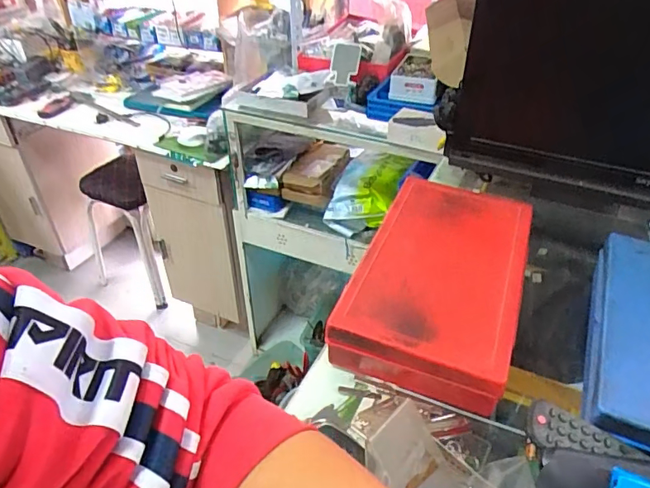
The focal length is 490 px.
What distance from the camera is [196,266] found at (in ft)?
4.86

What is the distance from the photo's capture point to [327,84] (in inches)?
44.32

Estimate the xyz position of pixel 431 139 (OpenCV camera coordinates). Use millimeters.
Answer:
(201, -197, 931)

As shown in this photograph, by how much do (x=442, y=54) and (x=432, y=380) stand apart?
2.613 feet

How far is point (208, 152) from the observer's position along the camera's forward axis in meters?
1.17

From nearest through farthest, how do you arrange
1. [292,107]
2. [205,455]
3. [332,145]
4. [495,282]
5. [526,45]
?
1. [205,455]
2. [495,282]
3. [526,45]
4. [292,107]
5. [332,145]

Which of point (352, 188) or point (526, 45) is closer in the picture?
point (526, 45)

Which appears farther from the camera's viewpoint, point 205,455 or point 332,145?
point 332,145

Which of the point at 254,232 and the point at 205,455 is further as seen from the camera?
the point at 254,232

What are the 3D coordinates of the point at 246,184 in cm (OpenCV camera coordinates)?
(-19.1, -14.3, 119.2)

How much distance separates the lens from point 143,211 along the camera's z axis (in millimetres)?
1494

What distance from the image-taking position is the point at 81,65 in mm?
1483

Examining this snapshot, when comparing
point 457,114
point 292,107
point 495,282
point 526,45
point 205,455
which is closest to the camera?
point 205,455

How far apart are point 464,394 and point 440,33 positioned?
0.84 meters

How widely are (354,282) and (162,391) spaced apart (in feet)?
1.08

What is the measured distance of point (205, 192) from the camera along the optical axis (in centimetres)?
124.9

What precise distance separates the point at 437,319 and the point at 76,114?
46.07 inches

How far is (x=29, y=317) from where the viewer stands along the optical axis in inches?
7.63

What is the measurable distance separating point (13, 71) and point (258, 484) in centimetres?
164.6

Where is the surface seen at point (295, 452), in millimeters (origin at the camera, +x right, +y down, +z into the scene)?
(-14, 96, 228)

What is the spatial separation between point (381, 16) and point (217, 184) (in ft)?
1.89

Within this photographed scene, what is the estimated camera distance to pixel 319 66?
1.13m

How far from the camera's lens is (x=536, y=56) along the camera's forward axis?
2.329 feet
